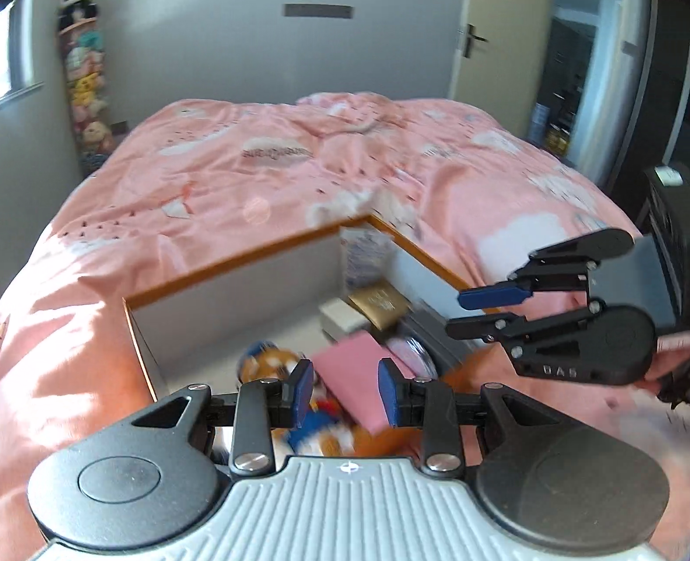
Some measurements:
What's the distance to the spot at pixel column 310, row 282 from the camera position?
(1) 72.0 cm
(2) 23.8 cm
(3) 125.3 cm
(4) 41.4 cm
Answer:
4
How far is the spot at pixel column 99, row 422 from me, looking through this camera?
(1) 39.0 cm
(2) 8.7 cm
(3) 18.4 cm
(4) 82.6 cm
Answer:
3
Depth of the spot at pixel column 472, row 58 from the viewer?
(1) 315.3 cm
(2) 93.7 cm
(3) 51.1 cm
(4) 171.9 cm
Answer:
4
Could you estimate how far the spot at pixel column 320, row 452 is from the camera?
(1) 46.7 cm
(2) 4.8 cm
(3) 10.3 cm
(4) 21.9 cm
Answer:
4
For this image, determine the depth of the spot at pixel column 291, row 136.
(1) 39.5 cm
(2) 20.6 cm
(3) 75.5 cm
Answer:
3
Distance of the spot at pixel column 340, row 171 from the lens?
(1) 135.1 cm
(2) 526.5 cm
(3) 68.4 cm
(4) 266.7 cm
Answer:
3
